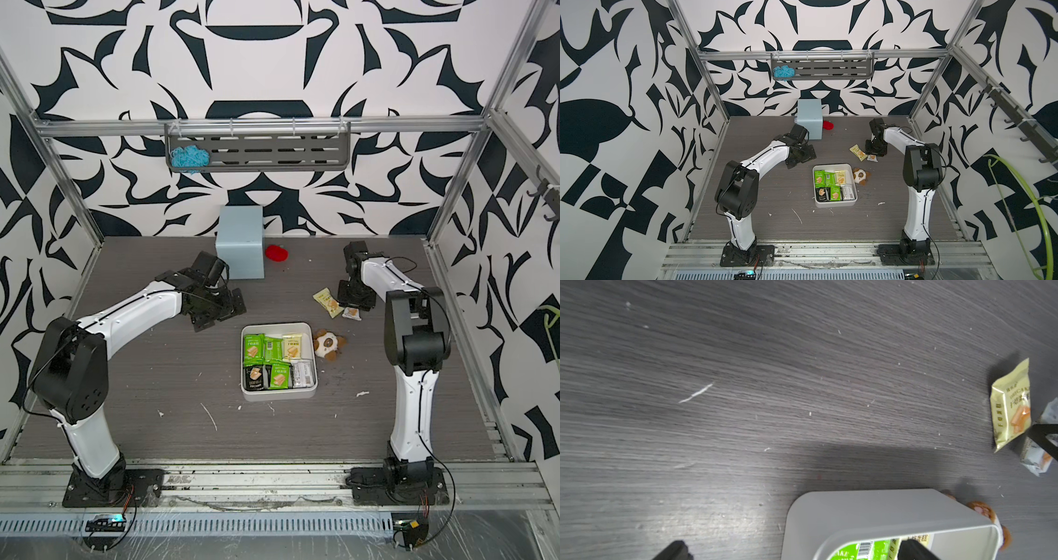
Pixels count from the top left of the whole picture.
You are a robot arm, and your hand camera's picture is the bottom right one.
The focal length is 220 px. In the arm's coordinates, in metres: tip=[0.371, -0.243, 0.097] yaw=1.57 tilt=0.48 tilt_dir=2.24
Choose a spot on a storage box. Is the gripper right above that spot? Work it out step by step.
Storage box: at (862, 512)
Spot straight below the gripper: (746, 482)
Error right in the image ≈ 0.079 m
Error up in the image ≈ -0.021 m
Image right, in the arm's axes = (cos(yaw), sin(yaw)) = (cos(1.57), sin(1.57)) = (0.001, 1.000)
Image up, in the arm's axes = (-sin(yaw), cos(yaw)) = (-1.000, 0.001)
Move = error right × image right + error up × image up = 0.079 × (0.001, 1.000) + (-0.021) × (-1.000, 0.001) = (0.021, 0.079) m
Target = tip + move = (0.371, -0.243) + (0.021, 0.079) = (0.392, -0.164) m
Length of the move = √(0.021² + 0.079²) = 0.082 m
Lined up (within 0.02 m)? 0.082 ≥ 0.02, so no
